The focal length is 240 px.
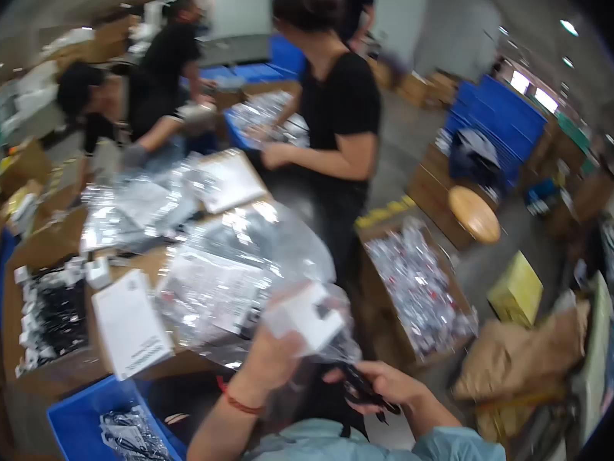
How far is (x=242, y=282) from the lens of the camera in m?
0.435

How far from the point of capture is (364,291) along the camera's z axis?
789mm

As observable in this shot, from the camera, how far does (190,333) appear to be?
36.6 cm

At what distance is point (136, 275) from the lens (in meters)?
0.399

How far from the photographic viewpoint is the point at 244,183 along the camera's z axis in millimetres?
615

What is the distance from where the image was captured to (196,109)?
1.072 meters

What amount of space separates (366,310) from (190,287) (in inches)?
23.33

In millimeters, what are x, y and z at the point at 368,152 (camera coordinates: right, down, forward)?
(156, -195, 555)

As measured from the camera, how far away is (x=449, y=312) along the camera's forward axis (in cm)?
71.1

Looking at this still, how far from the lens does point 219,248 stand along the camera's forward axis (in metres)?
0.493

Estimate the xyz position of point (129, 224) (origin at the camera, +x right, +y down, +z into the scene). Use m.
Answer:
(-0.457, -0.018, 0.484)

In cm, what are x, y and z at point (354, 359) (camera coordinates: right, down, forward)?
(5.7, 14.4, 23.4)

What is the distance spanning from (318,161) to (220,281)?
0.365m

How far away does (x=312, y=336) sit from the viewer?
7.78 inches

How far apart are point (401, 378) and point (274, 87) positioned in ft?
5.219
